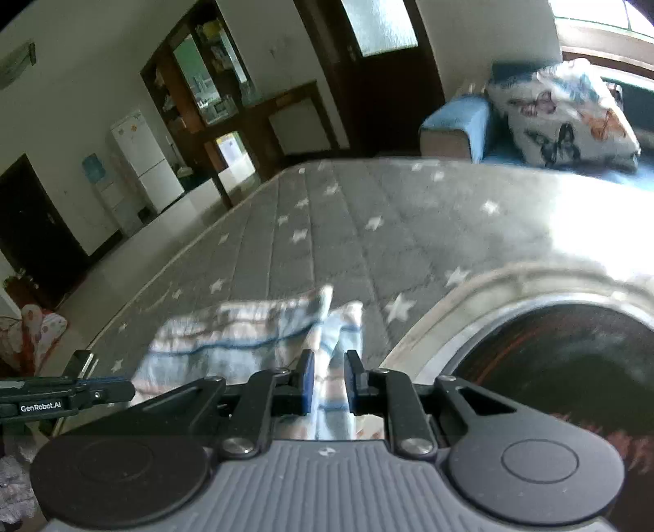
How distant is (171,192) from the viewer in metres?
3.54

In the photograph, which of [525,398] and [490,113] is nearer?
[525,398]

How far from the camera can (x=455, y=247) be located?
0.905ft

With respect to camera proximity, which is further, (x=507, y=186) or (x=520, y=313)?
(x=507, y=186)

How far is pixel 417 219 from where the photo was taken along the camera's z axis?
330 millimetres

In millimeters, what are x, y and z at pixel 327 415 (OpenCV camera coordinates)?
(0, 86, 187)

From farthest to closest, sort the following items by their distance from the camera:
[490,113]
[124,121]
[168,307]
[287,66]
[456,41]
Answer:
1. [124,121]
2. [287,66]
3. [456,41]
4. [490,113]
5. [168,307]

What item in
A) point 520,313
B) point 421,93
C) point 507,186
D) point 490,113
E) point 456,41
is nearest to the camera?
point 520,313

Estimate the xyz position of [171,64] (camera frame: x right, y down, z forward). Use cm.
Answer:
(-206.8, -291.5, 283.3)

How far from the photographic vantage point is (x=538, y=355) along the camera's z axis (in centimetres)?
17.0

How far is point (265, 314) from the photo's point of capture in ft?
0.81

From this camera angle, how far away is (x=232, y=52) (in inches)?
90.04

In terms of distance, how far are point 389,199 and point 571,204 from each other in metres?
0.24

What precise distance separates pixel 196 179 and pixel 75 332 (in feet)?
8.75

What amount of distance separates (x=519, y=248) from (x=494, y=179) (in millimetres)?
148

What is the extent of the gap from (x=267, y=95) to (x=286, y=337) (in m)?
2.57

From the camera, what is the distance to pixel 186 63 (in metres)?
2.98

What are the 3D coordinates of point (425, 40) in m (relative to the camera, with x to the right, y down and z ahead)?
(0.572, -1.412, 1.267)

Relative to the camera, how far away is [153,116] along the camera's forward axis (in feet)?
10.99

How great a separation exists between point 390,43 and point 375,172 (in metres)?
2.00

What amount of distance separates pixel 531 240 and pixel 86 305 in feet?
12.15

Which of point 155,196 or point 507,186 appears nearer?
point 507,186

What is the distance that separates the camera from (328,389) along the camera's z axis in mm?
198
